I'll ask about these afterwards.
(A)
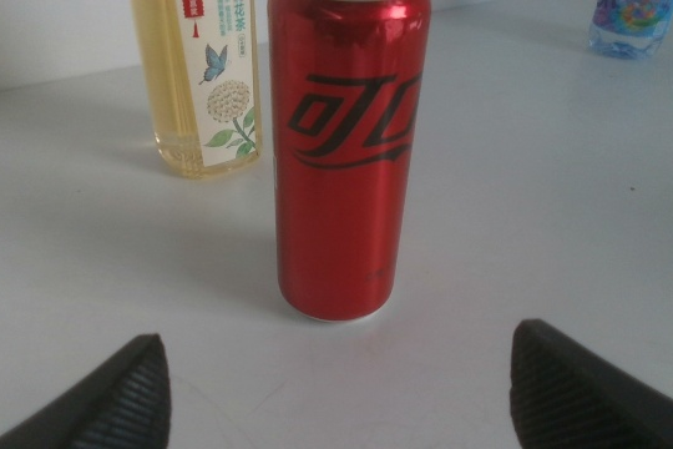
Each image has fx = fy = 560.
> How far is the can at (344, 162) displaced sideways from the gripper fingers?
0.004 m to the right
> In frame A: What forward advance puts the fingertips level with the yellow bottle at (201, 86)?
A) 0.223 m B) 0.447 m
A
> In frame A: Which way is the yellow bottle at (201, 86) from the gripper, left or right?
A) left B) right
A
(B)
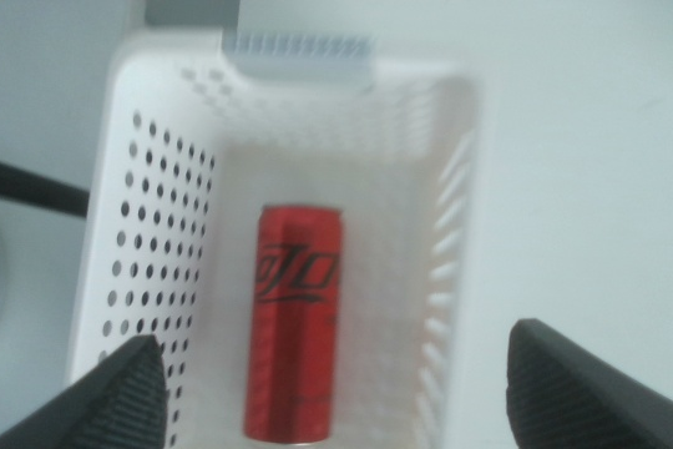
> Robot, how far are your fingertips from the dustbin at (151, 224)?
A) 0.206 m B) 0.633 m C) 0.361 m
A
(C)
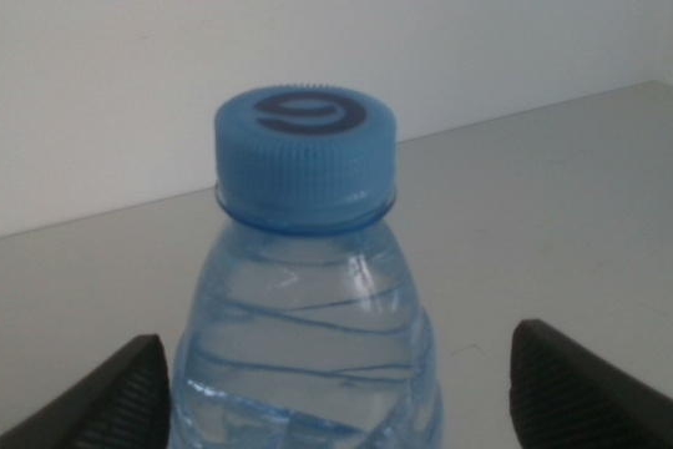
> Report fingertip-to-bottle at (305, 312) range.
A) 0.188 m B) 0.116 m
A
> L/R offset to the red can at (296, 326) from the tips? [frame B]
0.019 m to the left
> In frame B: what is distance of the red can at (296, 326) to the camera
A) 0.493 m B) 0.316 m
B
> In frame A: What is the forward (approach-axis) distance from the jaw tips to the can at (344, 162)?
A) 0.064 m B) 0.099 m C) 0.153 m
B
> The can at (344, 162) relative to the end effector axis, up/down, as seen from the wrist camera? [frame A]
0.020 m up
